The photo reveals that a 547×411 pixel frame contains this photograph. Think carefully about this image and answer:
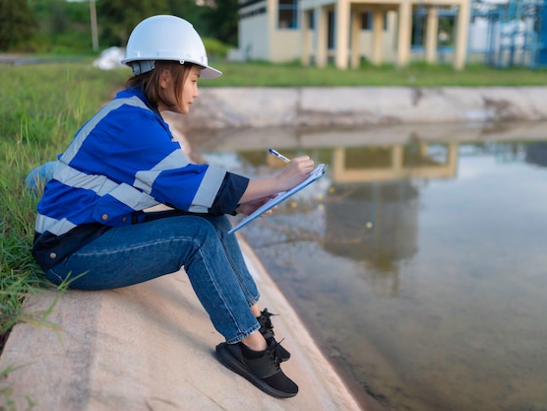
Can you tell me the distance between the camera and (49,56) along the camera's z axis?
68.5ft

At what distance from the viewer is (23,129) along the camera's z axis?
3.94 metres

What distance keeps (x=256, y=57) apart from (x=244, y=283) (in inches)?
952

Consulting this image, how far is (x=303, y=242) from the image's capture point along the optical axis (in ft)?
14.3

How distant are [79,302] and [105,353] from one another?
0.35m

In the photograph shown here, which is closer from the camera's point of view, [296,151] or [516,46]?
[296,151]

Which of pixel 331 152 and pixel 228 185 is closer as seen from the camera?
pixel 228 185

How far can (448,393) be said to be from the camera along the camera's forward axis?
8.21 ft

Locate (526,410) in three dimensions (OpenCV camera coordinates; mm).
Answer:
(1065, 861, 2380)

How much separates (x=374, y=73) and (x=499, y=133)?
566 centimetres

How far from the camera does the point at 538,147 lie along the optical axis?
850cm

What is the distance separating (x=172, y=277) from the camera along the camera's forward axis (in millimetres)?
2754

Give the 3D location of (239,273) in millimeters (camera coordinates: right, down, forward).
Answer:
(-131, 262, 2200)

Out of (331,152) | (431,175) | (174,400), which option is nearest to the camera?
(174,400)

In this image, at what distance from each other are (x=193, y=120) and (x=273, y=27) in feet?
45.0

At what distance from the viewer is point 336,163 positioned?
23.7 ft

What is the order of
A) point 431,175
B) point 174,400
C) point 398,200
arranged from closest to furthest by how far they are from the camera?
point 174,400 → point 398,200 → point 431,175

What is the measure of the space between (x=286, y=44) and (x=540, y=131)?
47.5 feet

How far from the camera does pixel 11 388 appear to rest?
1.55m

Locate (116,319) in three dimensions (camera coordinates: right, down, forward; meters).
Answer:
(-0.55, 0.40, 2.00)

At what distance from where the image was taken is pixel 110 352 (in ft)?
5.88

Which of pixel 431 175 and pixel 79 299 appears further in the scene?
pixel 431 175

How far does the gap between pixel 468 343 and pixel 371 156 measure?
5020mm
